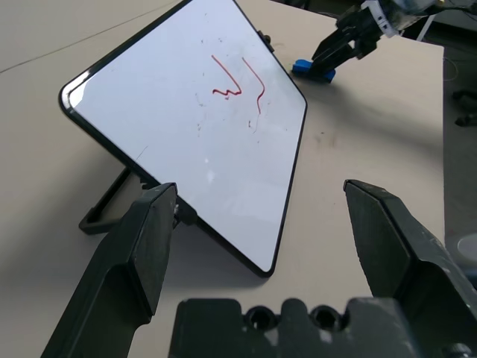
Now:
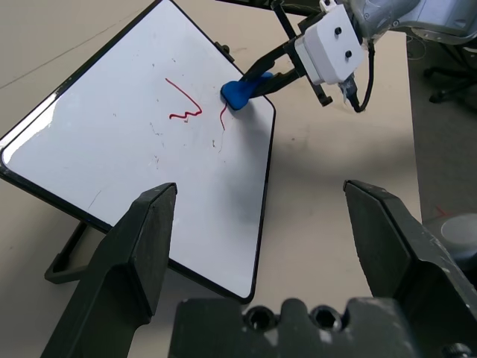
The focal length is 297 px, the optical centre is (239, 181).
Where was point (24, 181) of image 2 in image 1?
[86, 123]
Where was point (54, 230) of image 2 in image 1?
[89, 185]
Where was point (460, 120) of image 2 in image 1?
out of view
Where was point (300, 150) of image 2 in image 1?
[328, 145]
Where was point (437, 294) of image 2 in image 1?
on the gripper
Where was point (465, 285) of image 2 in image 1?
on the gripper
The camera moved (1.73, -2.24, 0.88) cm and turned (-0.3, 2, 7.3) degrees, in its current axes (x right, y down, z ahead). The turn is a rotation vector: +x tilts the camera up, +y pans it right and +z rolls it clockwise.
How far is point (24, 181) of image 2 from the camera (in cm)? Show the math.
Match in image 1: (86, 123)
Lens distortion: small
Without the rotation = (86, 123) rotated by (0.3, -2, -7.3) degrees = (66, 141)
Shift in x = 66 - 24 = 42 px
Pixels from centre = 66 - 239 = -173 px
Depth = (focal length * move right - pixels from centre * move ahead) / shift = (297 * 1.73 - (-173) * 0.88) / 42 = (513.81 - (-152.24)) / 42 = 666.05 / 42 = 15.9 cm
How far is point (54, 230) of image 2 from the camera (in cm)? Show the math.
Match in image 1: (89, 185)
Lens distortion: small
Without the rotation = (89, 185) rotated by (0.3, -2, -7.3) degrees = (77, 204)
Shift in y = 204 - 230 = -26 px
Pixels from centre = 204 - 181 = 23 px
Depth = (focal length * move down - pixels from centre * move ahead) / shift = (297 * (-2.24) - 23 * 0.88) / (-26) = (-665.28 - 20.24) / (-26) = -685.52 / (-26) = 26.4 cm
